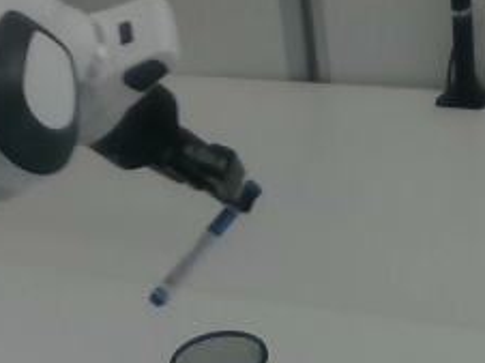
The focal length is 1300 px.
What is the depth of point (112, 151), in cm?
101.5
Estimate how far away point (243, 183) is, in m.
1.111
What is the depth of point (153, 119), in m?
1.008
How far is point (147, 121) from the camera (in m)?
1.005
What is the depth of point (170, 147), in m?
1.028
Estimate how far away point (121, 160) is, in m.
1.026
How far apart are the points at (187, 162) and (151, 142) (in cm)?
3.9
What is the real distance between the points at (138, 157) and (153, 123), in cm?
3.1
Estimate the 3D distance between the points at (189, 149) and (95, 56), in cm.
12.1
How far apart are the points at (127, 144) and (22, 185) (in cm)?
14.3
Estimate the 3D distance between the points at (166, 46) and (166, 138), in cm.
9.3
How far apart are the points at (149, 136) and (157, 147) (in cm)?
1.3
